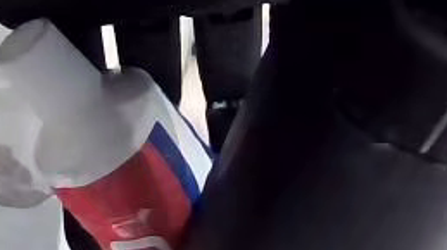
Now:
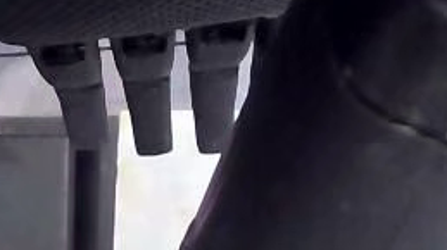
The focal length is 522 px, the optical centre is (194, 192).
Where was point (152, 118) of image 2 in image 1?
moved
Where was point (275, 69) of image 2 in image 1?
on the gripper
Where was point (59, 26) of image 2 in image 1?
on the gripper
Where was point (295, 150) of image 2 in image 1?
on the gripper
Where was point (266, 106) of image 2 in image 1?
on the gripper
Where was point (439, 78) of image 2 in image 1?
on the gripper
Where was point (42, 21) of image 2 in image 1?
on the gripper
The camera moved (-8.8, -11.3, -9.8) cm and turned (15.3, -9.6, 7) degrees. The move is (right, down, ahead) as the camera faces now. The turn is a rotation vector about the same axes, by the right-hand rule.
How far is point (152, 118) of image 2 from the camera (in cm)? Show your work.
Match in image 1: it moved, so can't triangulate
Depth: about 16.0 cm
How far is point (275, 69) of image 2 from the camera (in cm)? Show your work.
Match in image 1: it moves with the camera, so can't triangulate
Depth: about 5.3 cm
